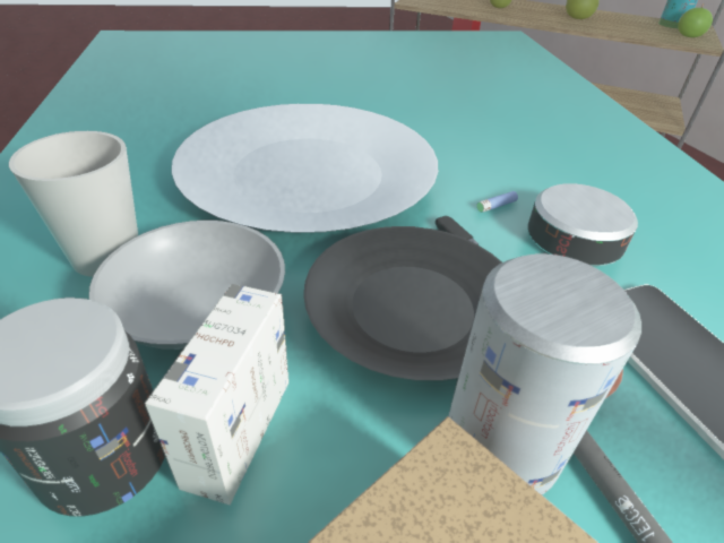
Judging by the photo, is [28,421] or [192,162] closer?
[28,421]

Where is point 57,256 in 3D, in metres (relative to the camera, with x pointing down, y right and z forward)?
(-0.012, -0.247, 0.410)

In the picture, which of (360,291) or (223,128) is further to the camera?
(223,128)

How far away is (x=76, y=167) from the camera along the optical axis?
390mm

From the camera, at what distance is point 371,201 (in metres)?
0.477

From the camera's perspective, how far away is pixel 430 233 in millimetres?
424

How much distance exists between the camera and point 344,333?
34.2 centimetres

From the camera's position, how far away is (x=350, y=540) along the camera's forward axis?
19.7 cm

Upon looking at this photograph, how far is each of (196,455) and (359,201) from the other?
11.79 inches

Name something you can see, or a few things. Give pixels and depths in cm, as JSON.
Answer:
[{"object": "can", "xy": [542, 361], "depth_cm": 19.8}, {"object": "battery", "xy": [497, 201], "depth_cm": 48.4}, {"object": "box", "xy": [223, 393], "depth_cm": 22.4}, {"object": "cup", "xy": [80, 201], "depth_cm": 34.2}]

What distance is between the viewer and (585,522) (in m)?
0.265

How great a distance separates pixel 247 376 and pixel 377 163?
34.6 cm

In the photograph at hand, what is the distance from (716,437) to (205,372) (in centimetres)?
29.3

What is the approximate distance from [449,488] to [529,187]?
385 millimetres

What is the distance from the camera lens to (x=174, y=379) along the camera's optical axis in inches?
8.94

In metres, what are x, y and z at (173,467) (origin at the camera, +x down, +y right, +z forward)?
(0.098, -0.094, 0.252)

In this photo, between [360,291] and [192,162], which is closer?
[360,291]

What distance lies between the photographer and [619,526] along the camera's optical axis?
26.4 centimetres
